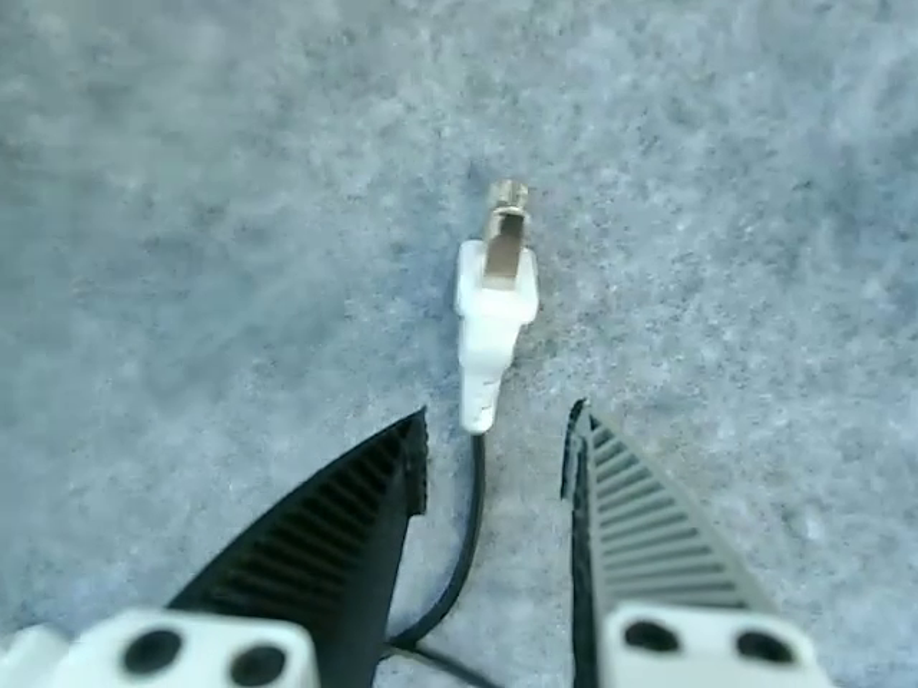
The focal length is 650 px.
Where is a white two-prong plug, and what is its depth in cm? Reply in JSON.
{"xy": [495, 308], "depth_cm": 13.1}
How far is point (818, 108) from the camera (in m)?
0.122
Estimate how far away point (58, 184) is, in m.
0.132
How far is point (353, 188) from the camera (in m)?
0.131
